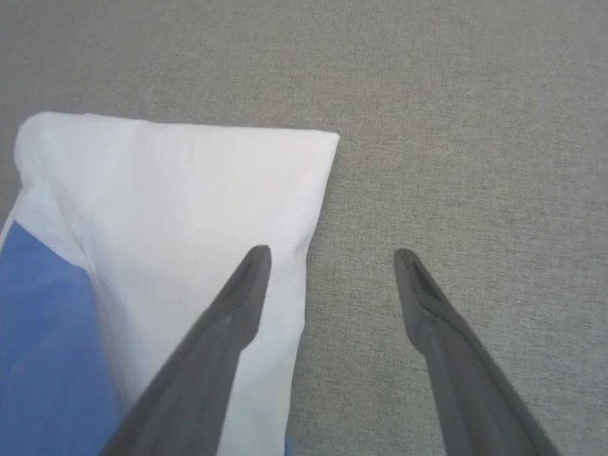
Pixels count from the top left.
Is point (380, 273) in front of point (510, 64), as seen from the camera? Yes or no?

yes

Can you estimate how far point (510, 64) is from point (467, 49)? Reply in plain English.

Point (467, 49) and point (510, 64) sit about 0.030 metres from each other.

How distant is point (380, 273) from point (379, 42)? Reply in plain English.

The real-world distance between point (379, 42) and point (380, 273) is approximately 0.162 metres.

